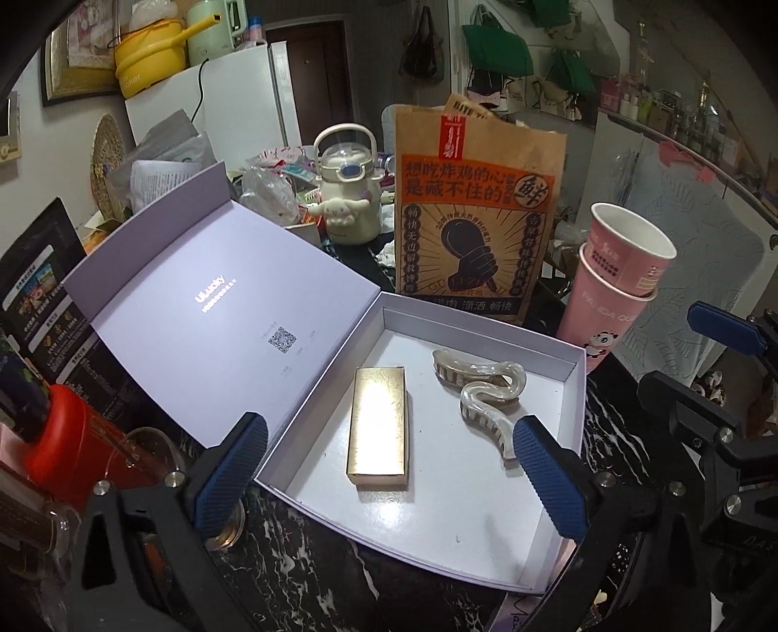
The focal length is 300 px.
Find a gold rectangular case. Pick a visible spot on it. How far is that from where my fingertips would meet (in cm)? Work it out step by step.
Where the fingertips would meet: pixel (387, 406), depth: about 13.1 cm
Gold rectangular case: pixel (378, 426), depth: about 22.7 cm
Forward = object depth - fingertip depth = 22.7 - 13.1 = 9.6 cm
Right of the fingertips: about -0.7 cm
Down from the fingertips: about 4.2 cm
Straight-line distance = sqrt(forward^2 + right^2 + down^2) = sqrt(9.6^2 + (-0.7)^2 + 4.2^2) = 10.5 cm
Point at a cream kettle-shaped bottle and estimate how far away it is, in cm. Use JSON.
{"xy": [348, 190], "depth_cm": 39.3}
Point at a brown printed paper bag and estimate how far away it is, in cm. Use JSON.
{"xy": [477, 219], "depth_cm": 24.8}
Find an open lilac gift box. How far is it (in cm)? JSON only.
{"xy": [478, 510], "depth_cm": 20.6}
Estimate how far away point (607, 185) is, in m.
1.104
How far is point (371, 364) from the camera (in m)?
0.313
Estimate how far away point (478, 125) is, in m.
0.185
